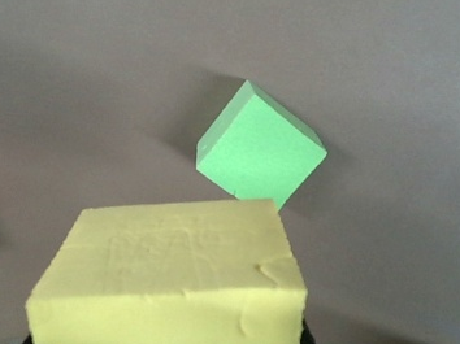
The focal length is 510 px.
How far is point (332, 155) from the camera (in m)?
0.372
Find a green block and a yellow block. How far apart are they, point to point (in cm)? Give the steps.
Green block: at (260, 152), depth: about 31.2 cm
Yellow block: at (164, 309), depth: about 11.2 cm
Difference across the image: about 5.1 cm
Depth difference = 31.2 - 11.2 = 20.0 cm
Distance = sqrt(difference across the image^2 + depth difference^2) = sqrt(5.1^2 + 20.0^2) = 20.6 cm
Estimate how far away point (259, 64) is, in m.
0.358
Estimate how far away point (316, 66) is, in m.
0.357
